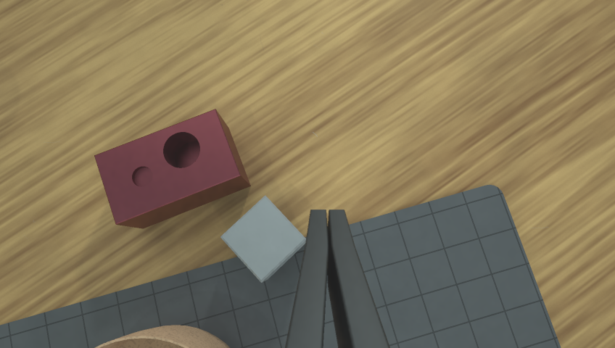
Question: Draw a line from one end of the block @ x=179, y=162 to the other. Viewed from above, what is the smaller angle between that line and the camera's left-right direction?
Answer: 22°.

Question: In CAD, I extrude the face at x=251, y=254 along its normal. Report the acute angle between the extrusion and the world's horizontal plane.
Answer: 90°.

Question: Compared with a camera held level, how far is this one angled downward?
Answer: 79°.

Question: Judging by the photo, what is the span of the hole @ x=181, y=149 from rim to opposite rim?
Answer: 2 cm.

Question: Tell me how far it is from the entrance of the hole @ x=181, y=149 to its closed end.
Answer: 2 cm.

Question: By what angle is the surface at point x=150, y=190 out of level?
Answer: 0°.

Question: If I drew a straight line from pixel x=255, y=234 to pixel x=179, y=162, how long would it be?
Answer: 7 cm.

